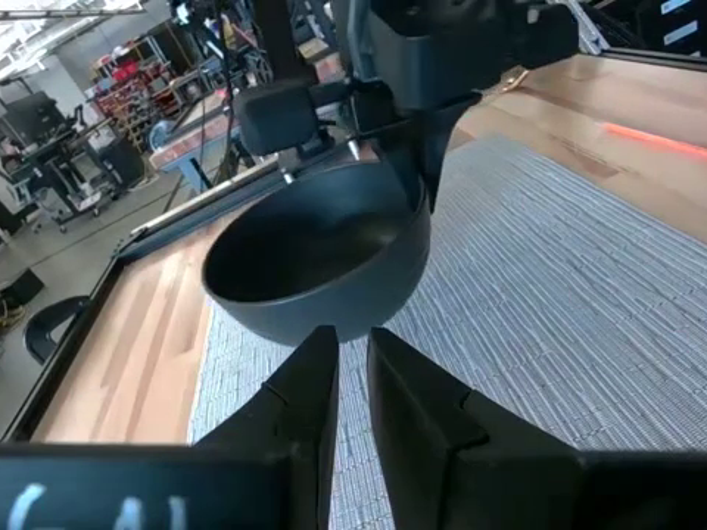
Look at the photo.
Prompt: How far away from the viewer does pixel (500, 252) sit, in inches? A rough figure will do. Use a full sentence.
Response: Looking through the camera, pixel (500, 252) is about 15 inches away.

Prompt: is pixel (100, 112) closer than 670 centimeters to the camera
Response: yes

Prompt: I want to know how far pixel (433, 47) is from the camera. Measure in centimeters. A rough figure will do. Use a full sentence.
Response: The z-distance from the camera to pixel (433, 47) is 20 centimeters.

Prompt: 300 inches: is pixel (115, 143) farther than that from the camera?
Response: no

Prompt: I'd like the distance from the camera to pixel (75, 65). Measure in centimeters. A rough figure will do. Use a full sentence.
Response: From where the picture was taken, pixel (75, 65) is about 421 centimeters away.

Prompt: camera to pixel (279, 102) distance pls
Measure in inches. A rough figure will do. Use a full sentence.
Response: From the viewpoint of this photo, pixel (279, 102) is 9 inches away.

